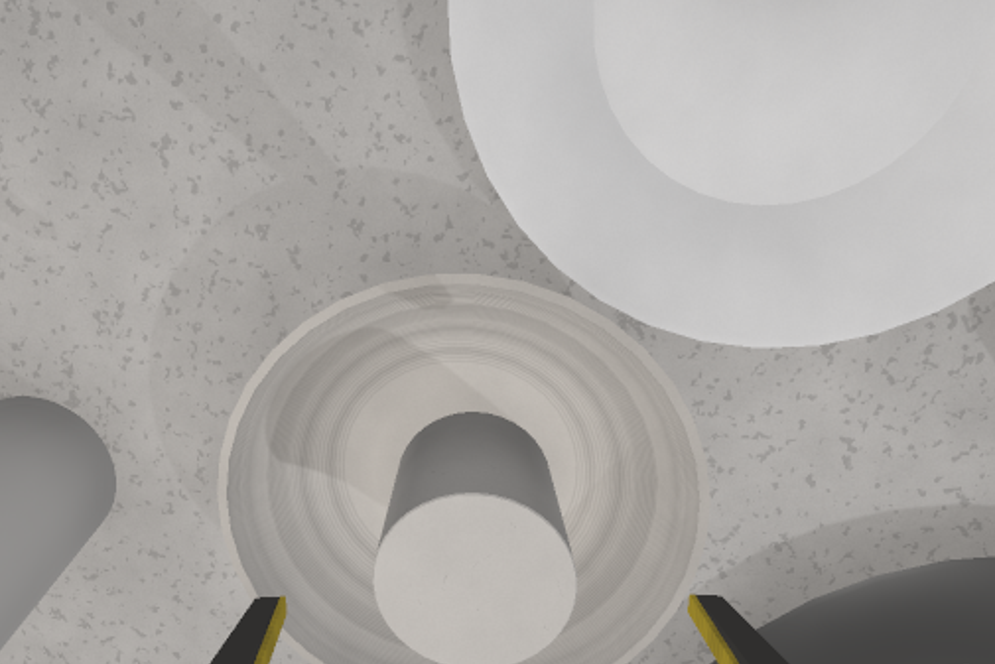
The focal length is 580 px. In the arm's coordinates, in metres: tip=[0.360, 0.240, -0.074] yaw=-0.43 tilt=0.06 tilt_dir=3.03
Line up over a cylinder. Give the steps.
Cylinder: pixel (473, 546)
Spot straight below the gripper: (484, 539)
Offset right in the image ≈ -0.002 m
Offset up in the image ≈ -0.002 m
Image right, in the arm's axes = (cos(yaw), sin(yaw)) = (cos(-0.43), sin(-0.43)) = (0.909, -0.417)
Image up, in the arm's axes = (-sin(yaw), cos(yaw)) = (0.417, 0.909)
Move = offset right · image right + offset up · image up = -0.002 · (0.909, -0.417) + (-0.002) · (0.417, 0.909) = (-0.003, -0.001) m
Target = tip + move = (0.360, 0.240) + (-0.003, -0.001) = (0.357, 0.239) m
Length of the move = √((-0.003)² + (-0.001)²) = 0.003 m
Lined up to begin with (within 0.02 m)? 0.003 < 0.02, so yes
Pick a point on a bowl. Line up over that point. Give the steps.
Bowl: pixel (414, 375)
Spot straight below the gripper: (484, 539)
Offset right in the image ≈ -0.023 m
Offset up in the image ≈ 0.026 m
Image right, in the arm's axes = (cos(yaw), sin(yaw)) = (cos(-0.43), sin(-0.43)) = (0.909, -0.417)
Image up, in the arm's axes = (-sin(yaw), cos(yaw)) = (0.417, 0.909)
Move = offset right · image right + offset up · image up = -0.023 · (0.909, -0.417) + 0.026 · (0.417, 0.909) = (-0.010, 0.033) m
Target = tip + move = (0.360, 0.240) + (-0.010, 0.033) = (0.350, 0.273) m
Length of the move = √((-0.010)² + 0.033²) = 0.034 m
Lined up to begin with (within 0.02 m)? 0.034 ≥ 0.02, so no
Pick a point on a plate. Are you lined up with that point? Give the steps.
Plate: pixel (808, 91)
Spot straight below the gripper: (484, 539)
Offset right in the image ≈ 0.096 m
Offset up in the image ≈ 0.115 m
Image right, in the arm's axes = (cos(yaw), sin(yaw)) = (cos(-0.43), sin(-0.43)) = (0.909, -0.417)
Image up, in the arm's axes = (-sin(yaw), cos(yaw)) = (0.417, 0.909)
Move = offset right · image right + offset up · image up = 0.096 · (0.909, -0.417) + 0.115 · (0.417, 0.909) = (0.135, 0.065) m
Target = tip + move = (0.360, 0.240) + (0.135, 0.065) = (0.495, 0.305) m
Length of the move = √(0.135² + 0.065²) = 0.150 m
Lined up (within 0.02 m)? 0.150 ≥ 0.02, so no
